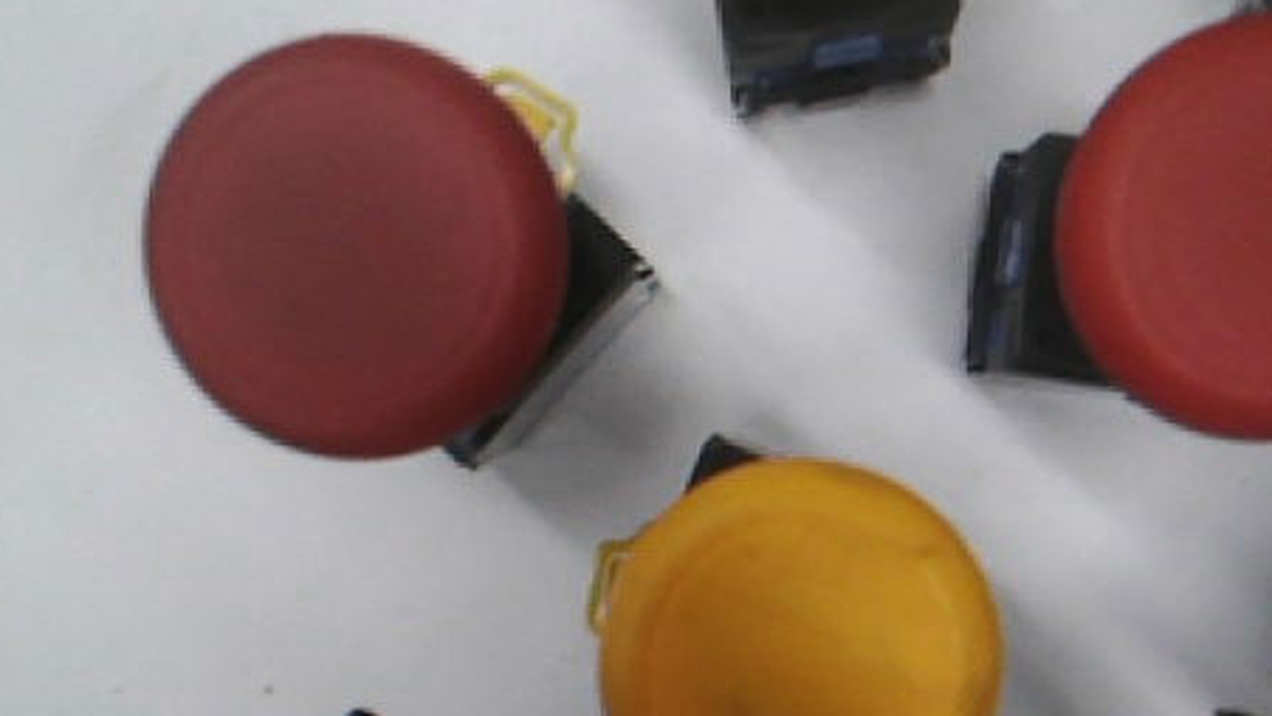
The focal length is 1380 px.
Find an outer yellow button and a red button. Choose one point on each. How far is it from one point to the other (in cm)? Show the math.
Outer yellow button: pixel (802, 621), depth ≈ 12.8 cm
Red button: pixel (356, 218), depth ≈ 12.5 cm
Offset across the image ≈ 5.4 cm
Depth offset = 12.8 - 12.5 = 0.3 cm
Total distance = √(offset across the image² + depth offset²) = √(5.4² + 0.3²) = 5.4 cm
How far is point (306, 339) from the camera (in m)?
0.125
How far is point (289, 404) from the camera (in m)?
0.126
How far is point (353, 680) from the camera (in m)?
0.203
